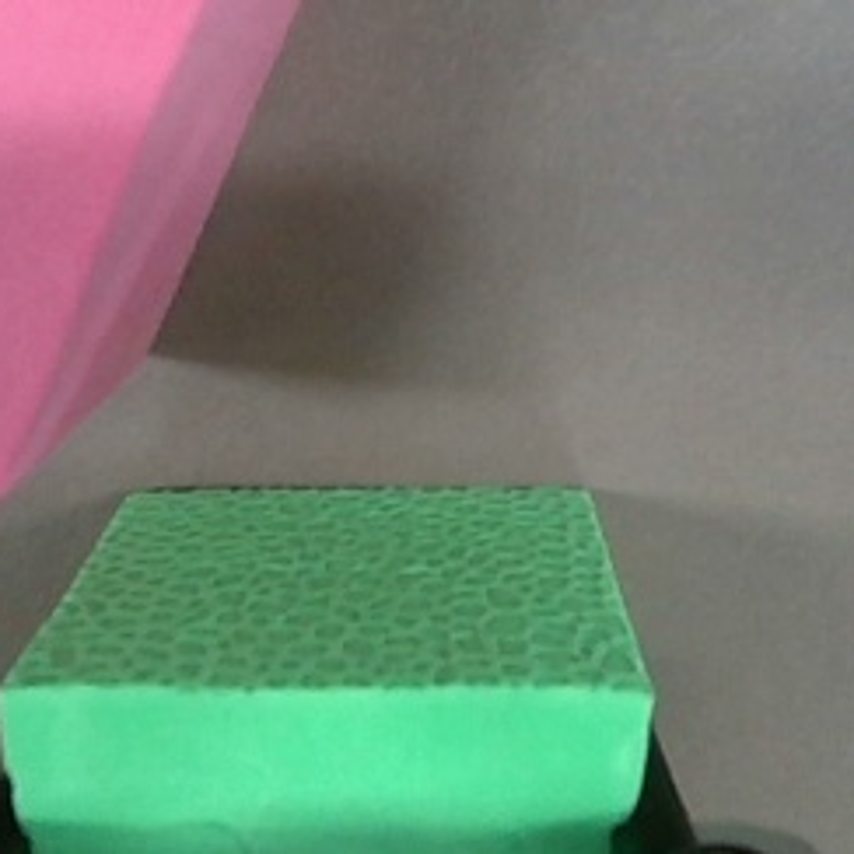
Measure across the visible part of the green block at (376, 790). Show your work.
Real size ~ 5.4 cm
Edge pixels: (15, 790), (635, 790)
Size in pixels = 635 - 15 = 620 px
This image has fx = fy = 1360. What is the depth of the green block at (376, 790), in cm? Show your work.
Distance from the camera = focal length * real size / size in pixels = 1360 * 5.4 / 620 = 11.8 cm
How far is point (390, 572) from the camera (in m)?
0.15
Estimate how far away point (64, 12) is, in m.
0.11
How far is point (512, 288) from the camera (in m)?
0.17
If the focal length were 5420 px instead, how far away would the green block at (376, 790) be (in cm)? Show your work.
Distance from the camera = focal length * real size / size in pixels = 5420 * 5.4 / 620 = 47.2 cm
